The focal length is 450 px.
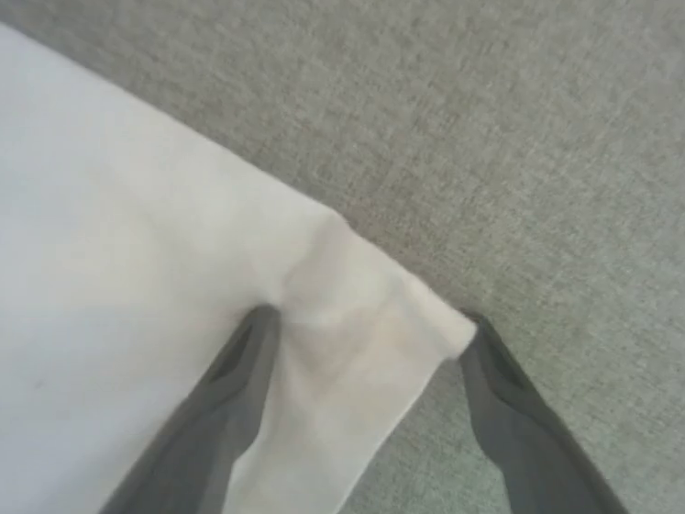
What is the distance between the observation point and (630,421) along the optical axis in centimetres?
9.3

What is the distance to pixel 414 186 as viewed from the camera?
0.084 metres

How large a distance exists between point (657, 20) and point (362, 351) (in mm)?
81

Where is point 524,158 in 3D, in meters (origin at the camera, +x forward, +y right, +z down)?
(0.082, 0.033, -0.018)

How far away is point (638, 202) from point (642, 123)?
0.015 m

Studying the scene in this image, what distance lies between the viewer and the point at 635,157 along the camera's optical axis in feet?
0.277

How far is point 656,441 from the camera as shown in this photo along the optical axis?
3.71 inches

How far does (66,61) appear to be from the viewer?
0.262ft

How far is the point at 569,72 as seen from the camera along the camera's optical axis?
81 mm

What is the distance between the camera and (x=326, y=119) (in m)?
0.082

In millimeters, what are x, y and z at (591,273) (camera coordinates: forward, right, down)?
(87, 48, 3)

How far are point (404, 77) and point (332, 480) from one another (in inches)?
3.05

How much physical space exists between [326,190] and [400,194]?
0.044ft

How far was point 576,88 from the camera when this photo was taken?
0.081m

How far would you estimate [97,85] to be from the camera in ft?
0.270

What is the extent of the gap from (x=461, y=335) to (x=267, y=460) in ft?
0.150

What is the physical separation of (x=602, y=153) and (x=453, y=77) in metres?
0.031

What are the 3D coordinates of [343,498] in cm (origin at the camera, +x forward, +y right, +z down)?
(8.9, 0.0, 4.9)
